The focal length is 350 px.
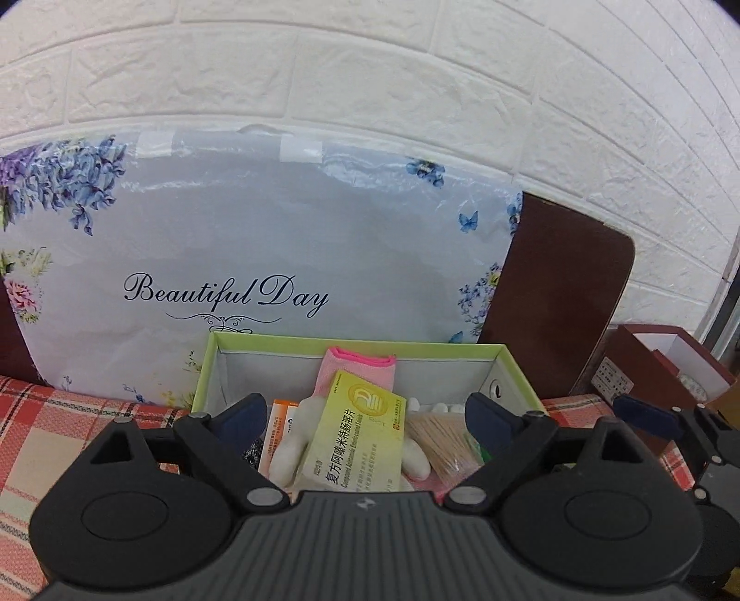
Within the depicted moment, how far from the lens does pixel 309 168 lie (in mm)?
218

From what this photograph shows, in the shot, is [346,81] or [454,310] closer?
[346,81]

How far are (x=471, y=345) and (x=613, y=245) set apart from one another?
0.682ft

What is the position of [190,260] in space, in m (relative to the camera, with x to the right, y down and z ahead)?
(-0.130, -0.040, 0.231)

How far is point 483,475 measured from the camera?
67 millimetres

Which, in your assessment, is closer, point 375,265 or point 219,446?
point 219,446

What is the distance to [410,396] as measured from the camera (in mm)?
340

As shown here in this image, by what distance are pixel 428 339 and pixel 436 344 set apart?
1.0cm

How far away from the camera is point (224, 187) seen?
8.32 inches

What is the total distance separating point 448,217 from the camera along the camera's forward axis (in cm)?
25.6

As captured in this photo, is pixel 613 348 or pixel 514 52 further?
pixel 613 348

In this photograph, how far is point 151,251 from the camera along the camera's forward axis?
0.22 meters

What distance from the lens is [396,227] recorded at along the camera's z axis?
252 millimetres

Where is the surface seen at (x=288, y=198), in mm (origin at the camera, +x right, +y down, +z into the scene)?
(-53, -79, 226)

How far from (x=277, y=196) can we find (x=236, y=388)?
17.9 centimetres

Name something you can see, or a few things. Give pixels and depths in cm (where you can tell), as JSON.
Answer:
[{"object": "dark red open box", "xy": [661, 368]}, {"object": "brown board", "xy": [559, 304], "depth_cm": 33.0}, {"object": "yellow-green medicine box", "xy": [358, 439], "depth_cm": 23.0}, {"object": "green storage box", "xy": [355, 344], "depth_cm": 29.1}, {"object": "orange box", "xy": [277, 425], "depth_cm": 25.6}, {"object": "red checked tablecloth", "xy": [60, 415]}]

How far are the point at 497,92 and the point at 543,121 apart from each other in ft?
0.18

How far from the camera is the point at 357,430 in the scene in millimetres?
237
